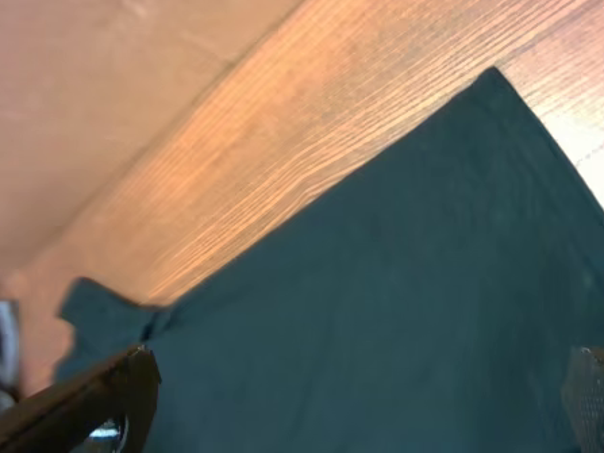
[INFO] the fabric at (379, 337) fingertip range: 9.7 in
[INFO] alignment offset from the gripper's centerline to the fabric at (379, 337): right by 0.5 in and down by 6.2 in
